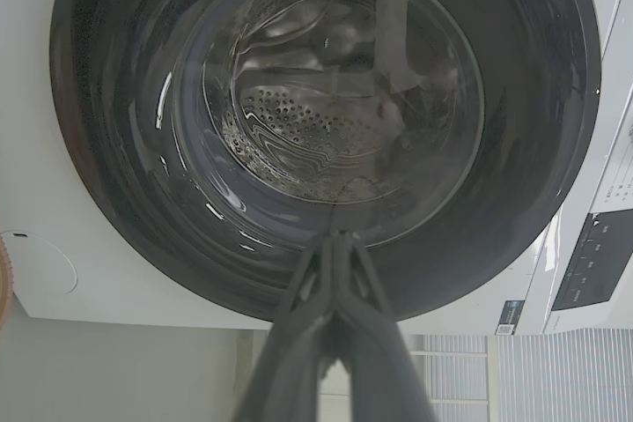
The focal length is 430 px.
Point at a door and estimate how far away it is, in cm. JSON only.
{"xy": [117, 134], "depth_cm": 41.8}
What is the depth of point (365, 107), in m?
0.468
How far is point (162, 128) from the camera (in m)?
0.439
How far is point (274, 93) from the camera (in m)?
0.472
